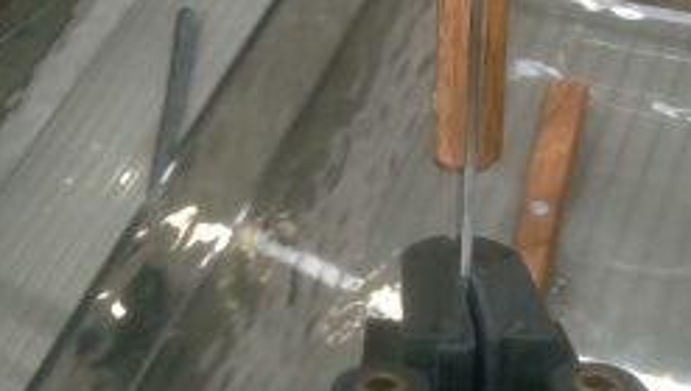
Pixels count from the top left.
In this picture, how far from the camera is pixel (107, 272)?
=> It's roughly 16.8 cm from the lens.
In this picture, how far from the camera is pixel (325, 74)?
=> It's roughly 18.2 cm from the lens.
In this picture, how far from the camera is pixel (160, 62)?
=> It's roughly 31.2 cm from the lens.
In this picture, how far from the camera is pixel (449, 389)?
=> It's roughly 7.4 cm from the lens.
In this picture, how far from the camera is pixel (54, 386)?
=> It's roughly 16.2 cm from the lens.
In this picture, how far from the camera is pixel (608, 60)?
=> It's roughly 24.3 cm from the lens.
